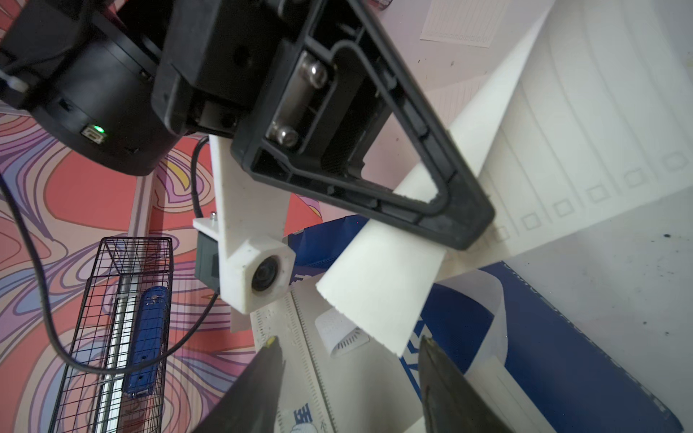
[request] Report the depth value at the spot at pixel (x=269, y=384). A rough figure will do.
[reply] 81 mm
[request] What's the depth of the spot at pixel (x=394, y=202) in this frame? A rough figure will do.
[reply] 73 mm
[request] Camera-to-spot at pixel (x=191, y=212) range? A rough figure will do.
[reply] 631 mm
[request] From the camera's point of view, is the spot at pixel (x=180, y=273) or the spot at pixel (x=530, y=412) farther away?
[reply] the spot at pixel (x=180, y=273)
